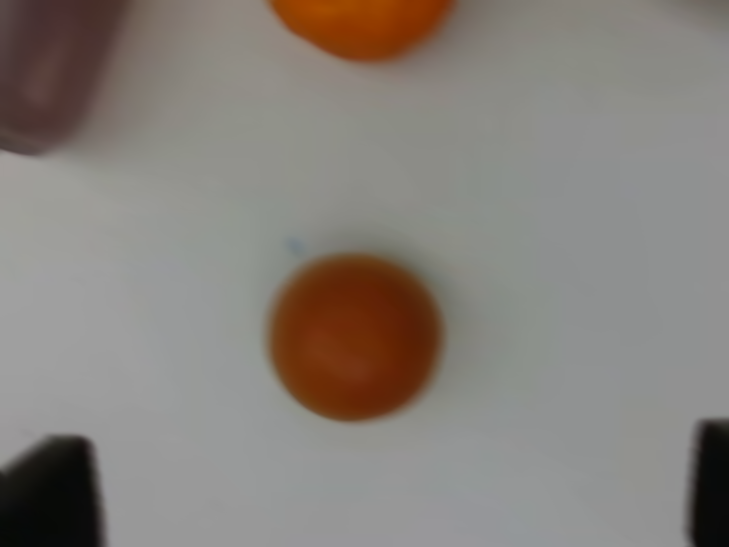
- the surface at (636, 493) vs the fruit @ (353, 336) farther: surface at (636, 493)
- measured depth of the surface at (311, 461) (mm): 329
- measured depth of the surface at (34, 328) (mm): 320
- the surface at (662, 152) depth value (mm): 329
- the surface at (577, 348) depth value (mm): 332
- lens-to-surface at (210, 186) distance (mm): 319
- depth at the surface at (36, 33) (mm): 267
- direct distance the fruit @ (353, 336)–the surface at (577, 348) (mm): 108
